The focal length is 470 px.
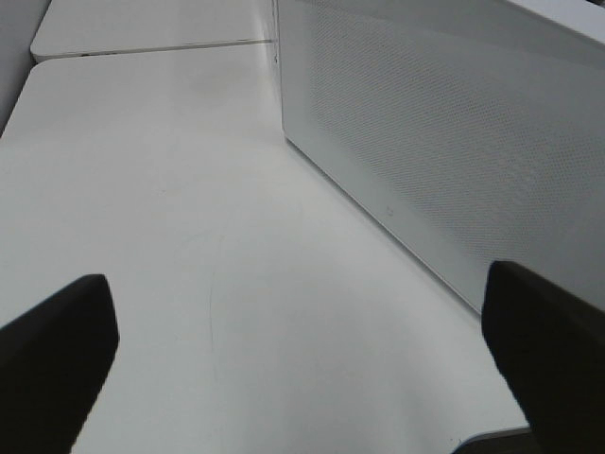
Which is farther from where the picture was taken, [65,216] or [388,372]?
[65,216]

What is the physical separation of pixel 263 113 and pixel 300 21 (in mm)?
184

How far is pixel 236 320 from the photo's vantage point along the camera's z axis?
395 millimetres

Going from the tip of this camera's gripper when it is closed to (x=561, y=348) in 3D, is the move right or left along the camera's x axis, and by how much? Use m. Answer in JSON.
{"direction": "right", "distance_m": 0.051}

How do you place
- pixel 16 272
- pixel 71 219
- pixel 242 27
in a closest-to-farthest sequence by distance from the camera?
1. pixel 16 272
2. pixel 71 219
3. pixel 242 27

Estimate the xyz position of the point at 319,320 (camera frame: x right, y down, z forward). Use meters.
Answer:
(0.016, 0.096, 0.393)

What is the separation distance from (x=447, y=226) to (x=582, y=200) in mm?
119

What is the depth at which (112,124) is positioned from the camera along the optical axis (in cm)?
58.2

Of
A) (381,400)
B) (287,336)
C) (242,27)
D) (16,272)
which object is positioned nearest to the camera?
(381,400)

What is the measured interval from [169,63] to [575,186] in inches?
22.43

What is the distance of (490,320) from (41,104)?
64.9 cm

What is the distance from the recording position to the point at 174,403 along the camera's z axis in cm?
35.0

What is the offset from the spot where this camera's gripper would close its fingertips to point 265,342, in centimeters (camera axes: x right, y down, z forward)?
(-2.9, 7.9, 26.0)

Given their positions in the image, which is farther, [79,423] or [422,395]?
[422,395]

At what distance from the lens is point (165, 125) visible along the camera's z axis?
22.81 inches

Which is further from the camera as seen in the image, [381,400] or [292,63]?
[292,63]

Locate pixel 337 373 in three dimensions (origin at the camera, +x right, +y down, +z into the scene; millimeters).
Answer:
(29, 129, 362)

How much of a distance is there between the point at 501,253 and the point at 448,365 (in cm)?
9.8

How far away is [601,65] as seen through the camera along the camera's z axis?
0.22 m

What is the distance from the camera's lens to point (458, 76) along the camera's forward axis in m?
0.29

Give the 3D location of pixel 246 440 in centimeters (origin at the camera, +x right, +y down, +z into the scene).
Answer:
(-3.8, 16.5, 33.1)

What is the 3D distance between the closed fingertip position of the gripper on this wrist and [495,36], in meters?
0.22

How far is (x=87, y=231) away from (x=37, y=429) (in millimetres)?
412

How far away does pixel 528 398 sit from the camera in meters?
0.10

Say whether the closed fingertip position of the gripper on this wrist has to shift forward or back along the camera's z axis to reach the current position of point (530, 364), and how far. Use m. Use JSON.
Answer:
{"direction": "back", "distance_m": 0.018}

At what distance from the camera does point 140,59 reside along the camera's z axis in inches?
26.97

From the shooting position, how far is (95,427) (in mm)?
340
